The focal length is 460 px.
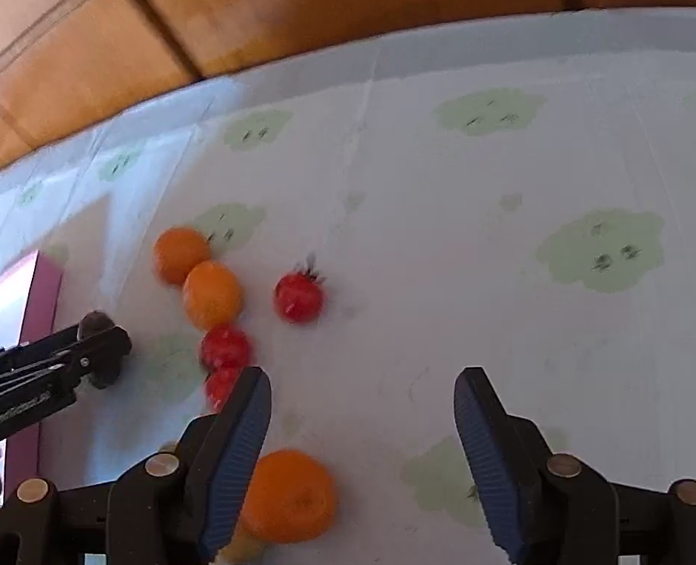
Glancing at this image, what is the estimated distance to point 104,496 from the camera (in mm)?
70

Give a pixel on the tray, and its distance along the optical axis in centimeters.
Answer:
(42,302), 32.1 centimeters

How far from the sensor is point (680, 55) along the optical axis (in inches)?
8.90

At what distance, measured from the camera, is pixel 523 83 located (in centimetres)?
26.5

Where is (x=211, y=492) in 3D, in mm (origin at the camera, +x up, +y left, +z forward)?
(-37, 24, 71)

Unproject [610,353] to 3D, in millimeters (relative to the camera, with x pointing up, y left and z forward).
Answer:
(-33, -114, 174)

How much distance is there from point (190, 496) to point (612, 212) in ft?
0.730

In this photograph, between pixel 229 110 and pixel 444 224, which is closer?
pixel 444 224

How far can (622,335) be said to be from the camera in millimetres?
176

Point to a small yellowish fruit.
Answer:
(242, 546)

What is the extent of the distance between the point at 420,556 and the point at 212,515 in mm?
132

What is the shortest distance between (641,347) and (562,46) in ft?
0.728

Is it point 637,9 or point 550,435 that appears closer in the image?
point 550,435

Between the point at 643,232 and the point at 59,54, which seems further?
the point at 59,54

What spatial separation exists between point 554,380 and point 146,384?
0.757 feet

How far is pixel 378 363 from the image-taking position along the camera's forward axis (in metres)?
0.215

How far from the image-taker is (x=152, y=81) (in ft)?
1.499

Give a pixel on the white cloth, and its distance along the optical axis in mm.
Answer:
(594,154), 222 mm

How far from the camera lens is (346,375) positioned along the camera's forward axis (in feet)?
0.718

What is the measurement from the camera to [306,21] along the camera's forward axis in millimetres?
366

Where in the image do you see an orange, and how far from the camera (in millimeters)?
(290,495), 166 millimeters
